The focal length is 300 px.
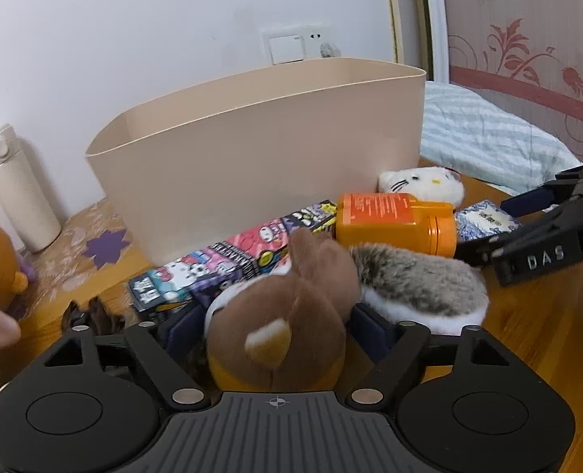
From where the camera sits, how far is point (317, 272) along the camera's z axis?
0.440 ft

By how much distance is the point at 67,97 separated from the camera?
0.993 feet

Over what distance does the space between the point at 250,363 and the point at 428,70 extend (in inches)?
33.77

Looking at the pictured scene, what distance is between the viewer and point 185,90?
32.2cm

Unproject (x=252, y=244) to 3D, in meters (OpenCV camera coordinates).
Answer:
(-0.023, 0.005, 0.182)

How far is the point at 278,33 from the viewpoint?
0.454m

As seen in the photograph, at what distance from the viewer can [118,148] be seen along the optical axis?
0.162 m

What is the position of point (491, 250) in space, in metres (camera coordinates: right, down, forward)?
(0.125, 0.008, 0.160)

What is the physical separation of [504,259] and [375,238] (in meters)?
0.083

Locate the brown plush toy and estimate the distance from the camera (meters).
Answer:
[279,315], 0.103 meters

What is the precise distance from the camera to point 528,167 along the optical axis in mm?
324

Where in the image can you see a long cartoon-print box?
(234,258)

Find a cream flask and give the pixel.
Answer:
(14, 189)

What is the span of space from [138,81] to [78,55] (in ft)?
0.345

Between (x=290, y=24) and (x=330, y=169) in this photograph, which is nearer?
(x=330, y=169)

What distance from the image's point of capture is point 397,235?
0.180 m

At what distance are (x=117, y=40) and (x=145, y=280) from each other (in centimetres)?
37.5

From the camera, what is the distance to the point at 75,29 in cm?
26.1

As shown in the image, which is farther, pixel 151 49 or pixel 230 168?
pixel 151 49

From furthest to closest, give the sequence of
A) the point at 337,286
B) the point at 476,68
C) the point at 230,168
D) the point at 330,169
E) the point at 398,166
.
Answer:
the point at 476,68 > the point at 398,166 > the point at 330,169 > the point at 230,168 > the point at 337,286
